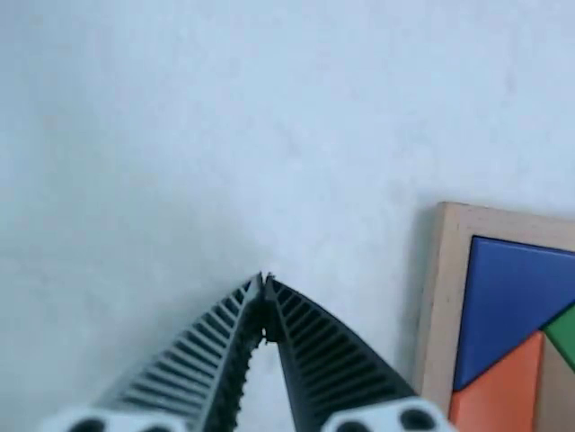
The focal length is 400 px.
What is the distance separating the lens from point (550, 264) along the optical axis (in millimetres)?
132

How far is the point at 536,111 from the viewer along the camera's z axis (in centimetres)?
13.7

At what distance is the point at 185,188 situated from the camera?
0.442 ft

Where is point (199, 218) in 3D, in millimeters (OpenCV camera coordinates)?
(-29, 1, 134)

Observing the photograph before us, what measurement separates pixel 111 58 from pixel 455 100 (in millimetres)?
115

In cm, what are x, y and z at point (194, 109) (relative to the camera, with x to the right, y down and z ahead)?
(-3.1, -3.5, 13.5)

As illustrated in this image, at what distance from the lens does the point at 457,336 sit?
0.132 m

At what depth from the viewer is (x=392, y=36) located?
0.447 feet

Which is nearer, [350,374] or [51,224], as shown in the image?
[350,374]

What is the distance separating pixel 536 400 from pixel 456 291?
4.3 cm

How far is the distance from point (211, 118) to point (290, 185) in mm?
35

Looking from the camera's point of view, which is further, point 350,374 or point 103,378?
point 103,378

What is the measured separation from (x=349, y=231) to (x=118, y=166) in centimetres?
8.0

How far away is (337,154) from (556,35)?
0.085 meters

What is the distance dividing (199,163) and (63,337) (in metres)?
0.071

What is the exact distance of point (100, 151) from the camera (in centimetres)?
13.5

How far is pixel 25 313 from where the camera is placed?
13.2cm

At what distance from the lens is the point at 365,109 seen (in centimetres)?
13.6

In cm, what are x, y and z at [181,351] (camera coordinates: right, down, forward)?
(-2.4, 3.1, 9.5)

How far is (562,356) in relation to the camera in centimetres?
13.2

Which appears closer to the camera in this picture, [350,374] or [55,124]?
[350,374]
